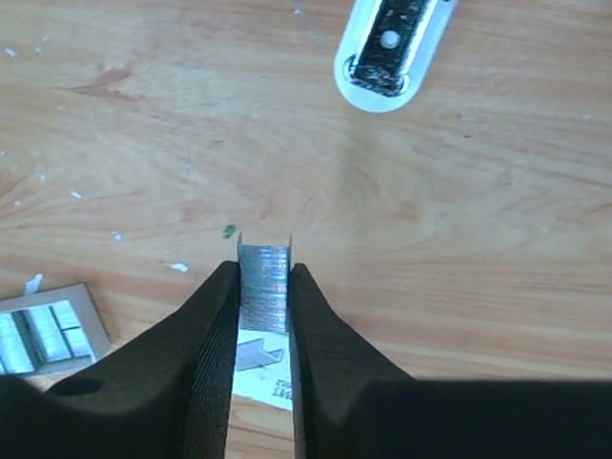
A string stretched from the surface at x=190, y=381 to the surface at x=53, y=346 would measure 7.0 inches.
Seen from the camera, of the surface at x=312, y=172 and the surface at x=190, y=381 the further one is the surface at x=312, y=172.
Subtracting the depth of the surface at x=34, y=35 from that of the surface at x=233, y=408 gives 1.9 inches.
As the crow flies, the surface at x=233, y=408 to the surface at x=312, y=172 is 4.2 inches.
